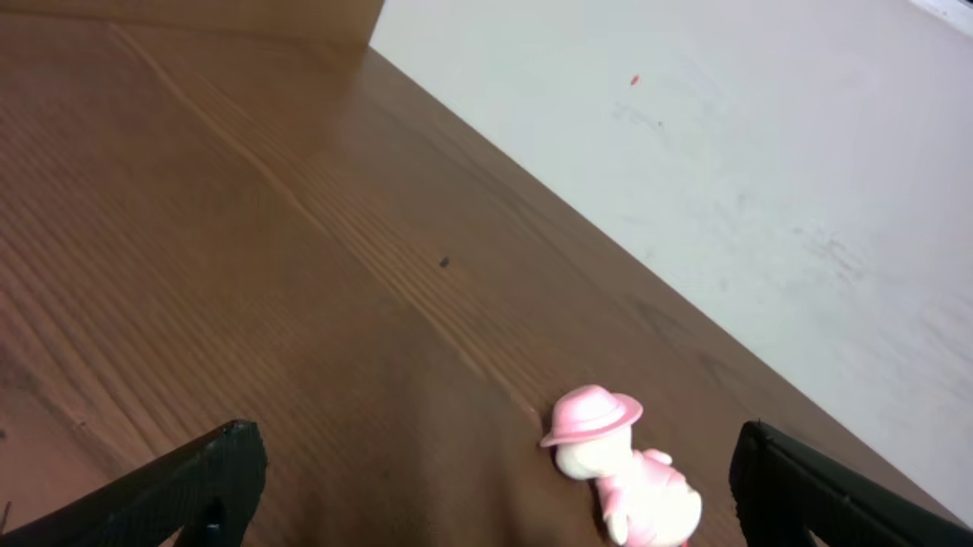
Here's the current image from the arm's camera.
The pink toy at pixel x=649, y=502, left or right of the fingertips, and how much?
9.4 centimeters right

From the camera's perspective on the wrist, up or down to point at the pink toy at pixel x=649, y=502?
down

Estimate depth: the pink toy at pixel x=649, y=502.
28.4 centimeters

